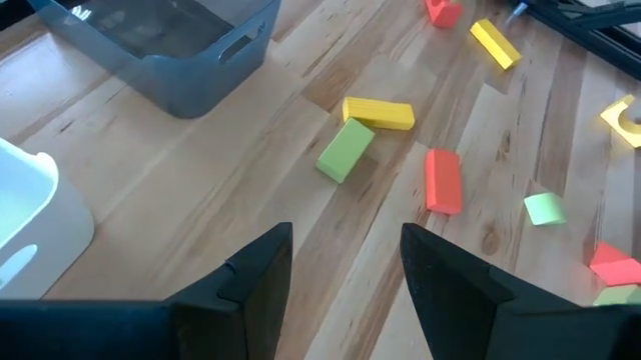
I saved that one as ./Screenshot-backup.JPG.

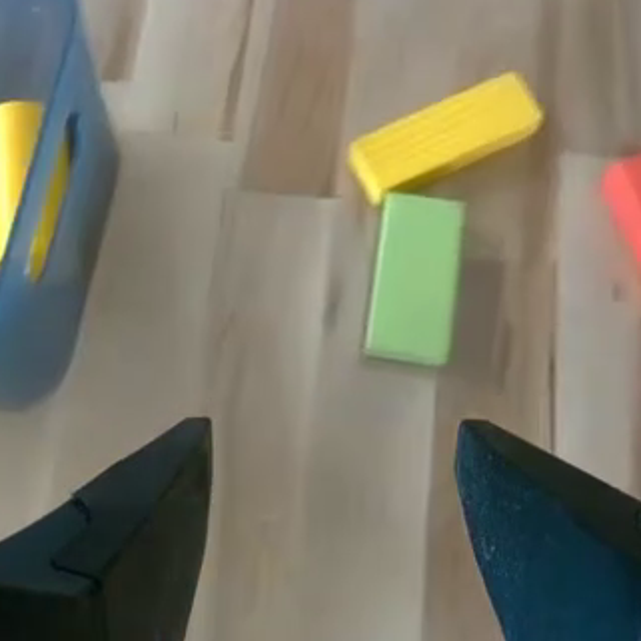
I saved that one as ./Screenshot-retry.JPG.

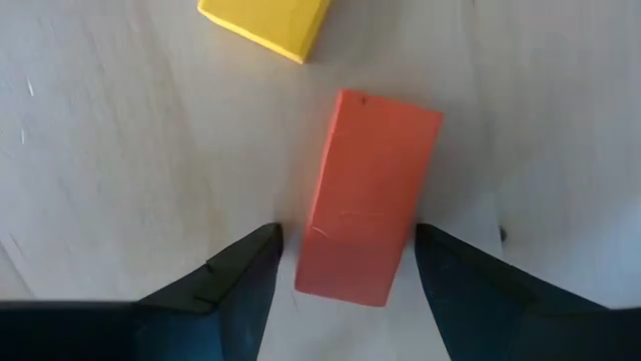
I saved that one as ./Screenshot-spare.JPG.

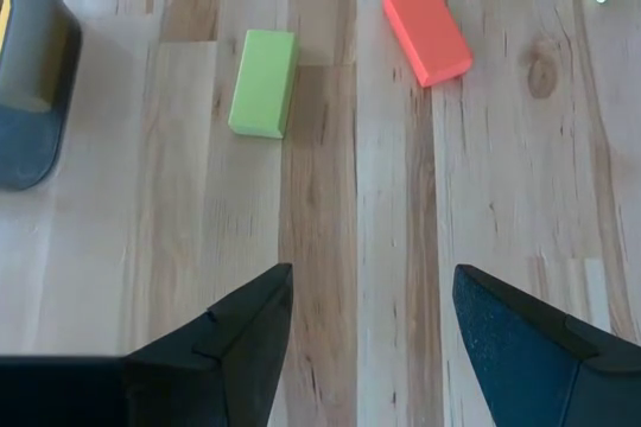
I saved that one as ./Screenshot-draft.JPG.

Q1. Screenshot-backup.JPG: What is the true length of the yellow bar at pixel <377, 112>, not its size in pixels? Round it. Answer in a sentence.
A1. In real life, the yellow bar at pixel <377, 112> is about 8 cm long.

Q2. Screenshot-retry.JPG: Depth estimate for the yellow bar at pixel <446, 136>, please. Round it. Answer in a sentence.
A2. Looking through the camera, the yellow bar at pixel <446, 136> is about 24 cm away.

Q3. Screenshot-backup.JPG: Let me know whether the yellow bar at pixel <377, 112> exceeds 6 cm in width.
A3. no

